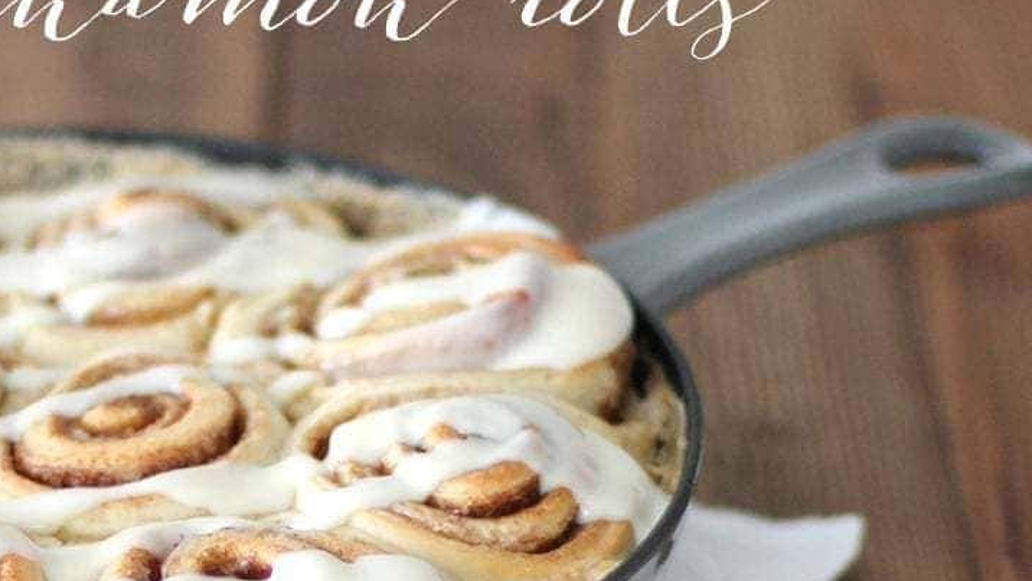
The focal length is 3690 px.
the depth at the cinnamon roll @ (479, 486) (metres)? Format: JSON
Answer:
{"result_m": 0.775}
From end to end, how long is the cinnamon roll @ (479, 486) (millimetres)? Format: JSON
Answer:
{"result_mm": 78}
